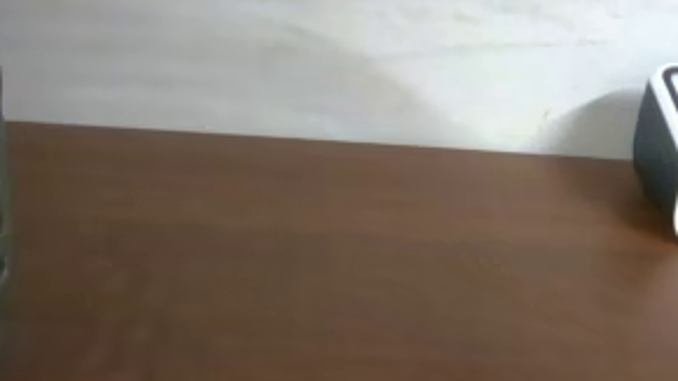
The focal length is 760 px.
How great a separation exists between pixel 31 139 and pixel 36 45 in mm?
75

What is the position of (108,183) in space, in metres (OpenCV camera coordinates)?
(-0.162, -0.004, 0.545)

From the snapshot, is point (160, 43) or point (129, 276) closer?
point (129, 276)

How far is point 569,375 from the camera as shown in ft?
1.23

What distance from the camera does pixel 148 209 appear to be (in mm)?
515

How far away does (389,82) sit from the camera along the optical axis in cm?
61.4

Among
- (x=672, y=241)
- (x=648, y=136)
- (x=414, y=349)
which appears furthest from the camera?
(x=648, y=136)

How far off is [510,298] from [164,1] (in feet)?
1.15

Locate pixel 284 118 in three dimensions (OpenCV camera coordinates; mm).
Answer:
(-44, -59, 633)

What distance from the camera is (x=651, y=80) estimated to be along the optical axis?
54.4cm

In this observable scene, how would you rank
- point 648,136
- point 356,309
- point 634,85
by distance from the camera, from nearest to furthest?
1. point 356,309
2. point 648,136
3. point 634,85

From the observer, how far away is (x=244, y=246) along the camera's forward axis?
1.562 feet

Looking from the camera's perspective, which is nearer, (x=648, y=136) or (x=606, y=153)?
(x=648, y=136)

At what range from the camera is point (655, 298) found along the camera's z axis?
44.2cm

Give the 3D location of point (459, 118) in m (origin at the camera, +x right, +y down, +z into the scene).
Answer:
(0.099, -0.058, 0.623)

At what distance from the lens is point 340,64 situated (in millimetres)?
610

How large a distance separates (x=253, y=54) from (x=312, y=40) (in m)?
0.05

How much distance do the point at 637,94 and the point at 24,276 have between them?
46.7 centimetres

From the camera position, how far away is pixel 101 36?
61.1cm

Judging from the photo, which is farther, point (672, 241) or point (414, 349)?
point (672, 241)

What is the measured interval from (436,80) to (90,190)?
0.904 ft

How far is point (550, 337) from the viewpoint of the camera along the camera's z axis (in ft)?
1.32

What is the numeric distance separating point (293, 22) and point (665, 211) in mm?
308
